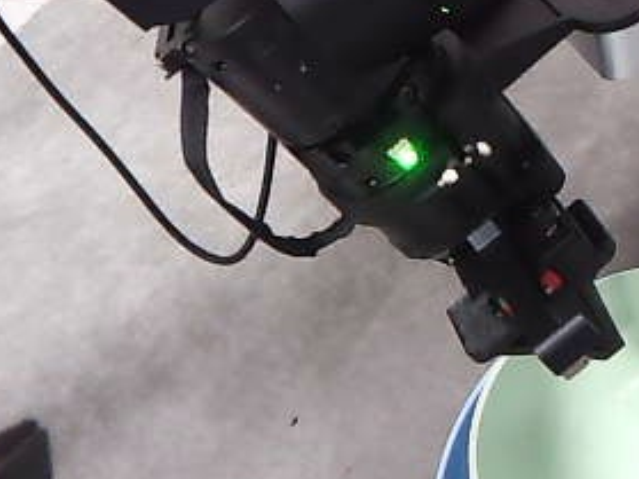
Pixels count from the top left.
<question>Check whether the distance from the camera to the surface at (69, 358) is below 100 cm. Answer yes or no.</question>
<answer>yes</answer>
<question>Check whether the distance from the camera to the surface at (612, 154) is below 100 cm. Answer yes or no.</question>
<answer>yes</answer>
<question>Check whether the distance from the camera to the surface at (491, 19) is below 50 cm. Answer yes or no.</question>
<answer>yes</answer>
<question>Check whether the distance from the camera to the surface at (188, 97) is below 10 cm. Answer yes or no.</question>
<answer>no</answer>
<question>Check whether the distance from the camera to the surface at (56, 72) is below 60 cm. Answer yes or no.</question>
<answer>no</answer>
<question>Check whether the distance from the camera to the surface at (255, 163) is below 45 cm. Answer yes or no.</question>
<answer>no</answer>
